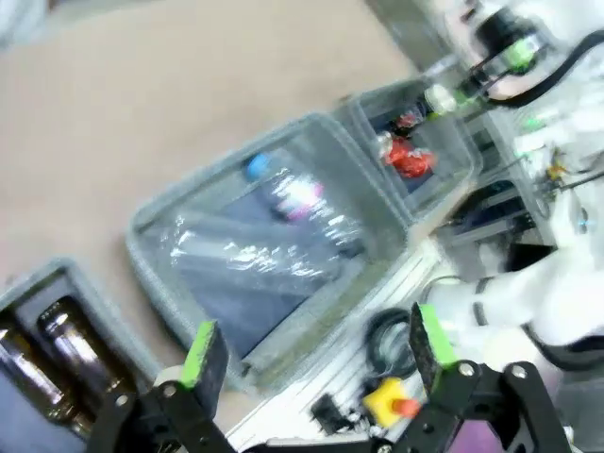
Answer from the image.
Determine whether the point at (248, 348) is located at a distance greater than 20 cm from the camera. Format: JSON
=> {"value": true}
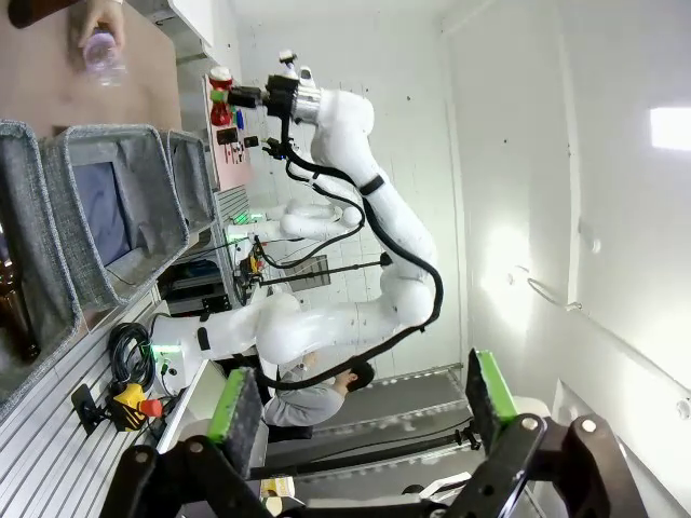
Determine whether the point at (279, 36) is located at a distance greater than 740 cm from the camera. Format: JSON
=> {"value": false}
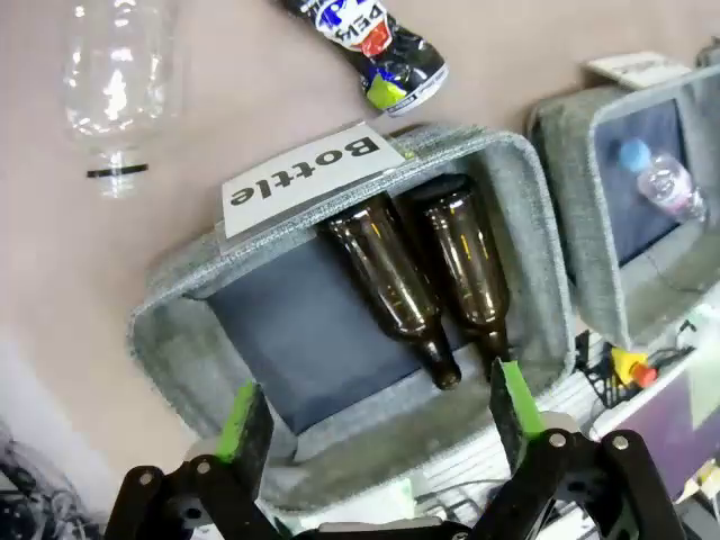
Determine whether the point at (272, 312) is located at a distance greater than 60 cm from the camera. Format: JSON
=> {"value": false}
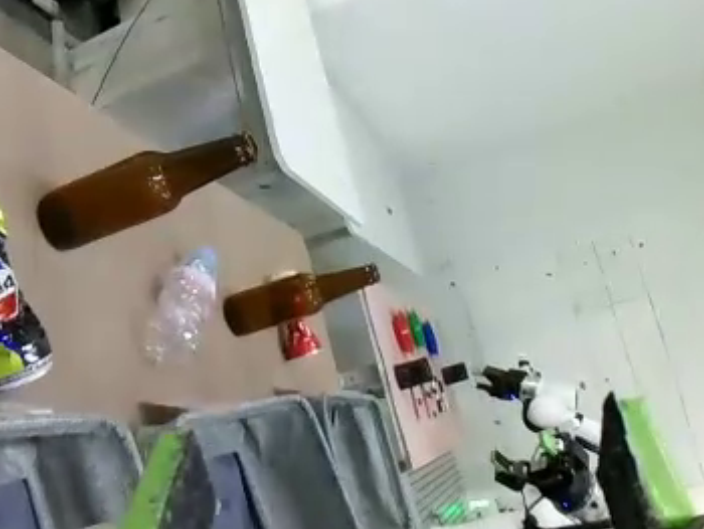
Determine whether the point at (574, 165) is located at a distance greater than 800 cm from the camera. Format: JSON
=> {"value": false}
